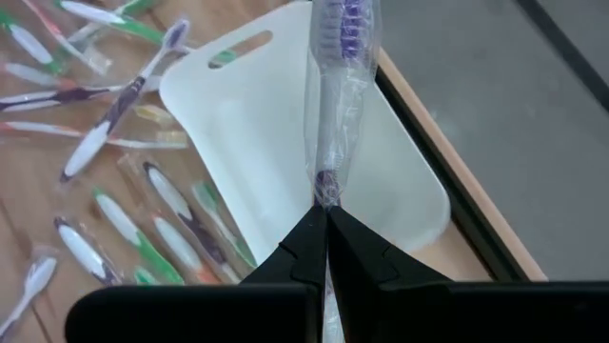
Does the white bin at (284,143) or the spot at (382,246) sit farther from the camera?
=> the white bin at (284,143)
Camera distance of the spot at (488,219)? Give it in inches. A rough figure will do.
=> 11 inches
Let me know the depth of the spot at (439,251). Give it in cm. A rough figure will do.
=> 28 centimetres
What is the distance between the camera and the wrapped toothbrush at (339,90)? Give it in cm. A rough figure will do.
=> 11 centimetres
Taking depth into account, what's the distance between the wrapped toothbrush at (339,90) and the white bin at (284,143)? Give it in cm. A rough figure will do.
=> 17 centimetres
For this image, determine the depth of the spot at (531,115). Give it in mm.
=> 1129 millimetres
